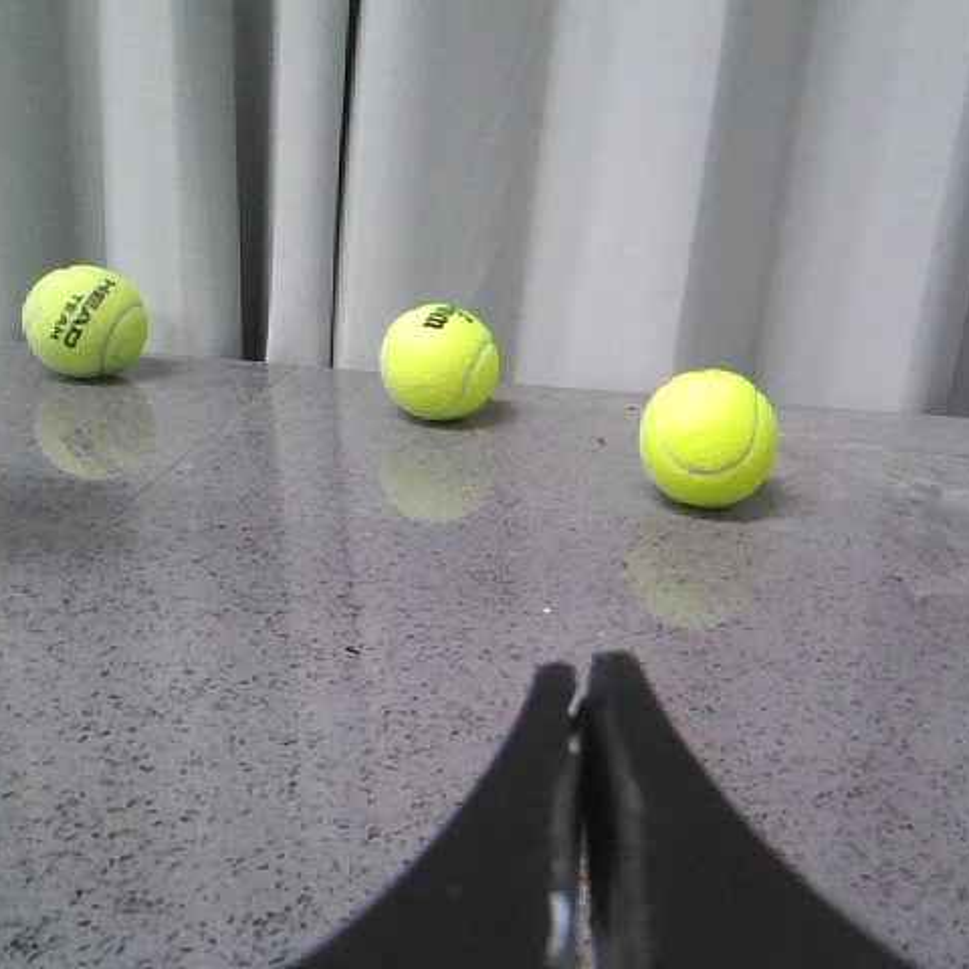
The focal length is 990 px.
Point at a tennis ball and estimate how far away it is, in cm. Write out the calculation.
Location: (441, 362)
Edges: (380, 361), (499, 361)
Apparent size = 499 − 380 = 119 px
Physical size ≈ 6.7 cm
Distance from the camera = focal length × physical size / apparent size = 990 × 6.7 / 119 = 55.7 cm
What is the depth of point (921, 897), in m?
0.247
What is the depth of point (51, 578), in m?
0.363
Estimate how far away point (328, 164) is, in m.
0.630
